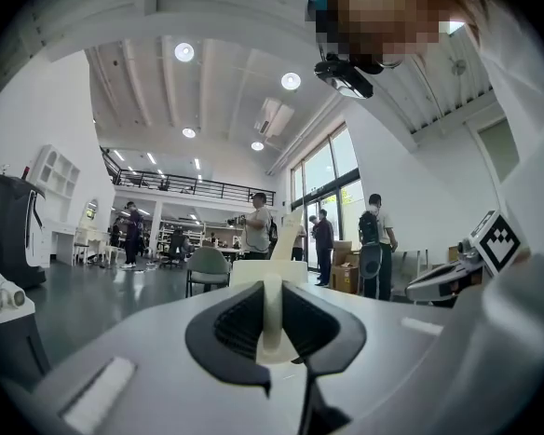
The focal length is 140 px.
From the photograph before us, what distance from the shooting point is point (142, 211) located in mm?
5270

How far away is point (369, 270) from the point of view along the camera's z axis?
1.555 meters

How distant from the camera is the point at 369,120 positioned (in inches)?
100.24

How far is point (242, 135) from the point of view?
6.165m

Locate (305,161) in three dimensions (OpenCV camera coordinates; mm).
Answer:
(1408, -2381, 5628)

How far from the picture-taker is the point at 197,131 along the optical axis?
588.0cm

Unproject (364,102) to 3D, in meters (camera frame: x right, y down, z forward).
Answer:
(1.079, -1.325, 1.165)

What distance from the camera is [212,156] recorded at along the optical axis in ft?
20.868

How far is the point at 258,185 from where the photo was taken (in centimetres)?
718.4

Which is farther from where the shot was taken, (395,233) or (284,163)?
(284,163)

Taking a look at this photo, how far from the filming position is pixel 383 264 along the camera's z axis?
1.552 meters

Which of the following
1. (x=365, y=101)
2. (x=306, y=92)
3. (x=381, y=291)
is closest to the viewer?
(x=365, y=101)

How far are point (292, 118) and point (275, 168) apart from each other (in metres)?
2.544

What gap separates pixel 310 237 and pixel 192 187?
18.166 ft

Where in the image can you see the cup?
[268,274]

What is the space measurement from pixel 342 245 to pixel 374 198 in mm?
1156

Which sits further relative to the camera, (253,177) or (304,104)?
(253,177)

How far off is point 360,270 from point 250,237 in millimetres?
1611
